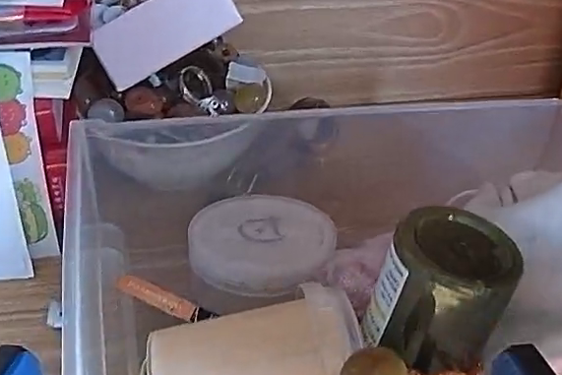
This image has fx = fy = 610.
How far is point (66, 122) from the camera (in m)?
0.271
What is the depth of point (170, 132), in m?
0.264
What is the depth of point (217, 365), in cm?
17.8
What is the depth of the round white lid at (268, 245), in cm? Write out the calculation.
Physical size ~ 6.2 cm
Endpoints: (188, 245), (336, 245)
Size in pixels = 336 - 188 = 148 px
Distance from the camera = focal length * physical size / size in pixels = 610 * 6.2 / 148 = 25.6 cm
